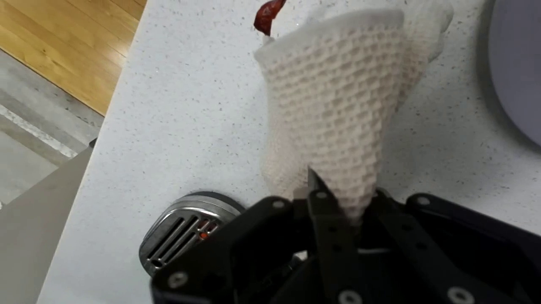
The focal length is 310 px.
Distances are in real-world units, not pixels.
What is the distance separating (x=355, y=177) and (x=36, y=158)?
2.121 meters

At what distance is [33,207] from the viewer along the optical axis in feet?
3.695

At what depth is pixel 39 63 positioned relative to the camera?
4.615 ft

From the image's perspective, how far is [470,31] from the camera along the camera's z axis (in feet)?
0.804

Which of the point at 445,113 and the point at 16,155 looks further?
the point at 16,155

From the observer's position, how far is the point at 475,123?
28.0 cm

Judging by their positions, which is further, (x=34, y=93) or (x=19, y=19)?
(x=34, y=93)

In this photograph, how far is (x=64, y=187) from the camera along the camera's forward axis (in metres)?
1.224

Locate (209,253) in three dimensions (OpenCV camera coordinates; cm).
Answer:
(-1.9, 3.2, 9.4)

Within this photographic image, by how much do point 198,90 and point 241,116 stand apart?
5.2 cm

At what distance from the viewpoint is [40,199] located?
45.63 inches

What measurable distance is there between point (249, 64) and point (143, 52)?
0.113 m

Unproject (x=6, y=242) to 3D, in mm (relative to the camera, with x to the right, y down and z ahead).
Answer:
(-869, 307, 1005)

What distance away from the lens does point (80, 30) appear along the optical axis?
50.49 inches

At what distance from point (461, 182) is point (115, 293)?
0.612 m

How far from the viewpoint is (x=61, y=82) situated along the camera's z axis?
4.721ft

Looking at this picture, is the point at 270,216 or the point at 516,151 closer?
the point at 270,216
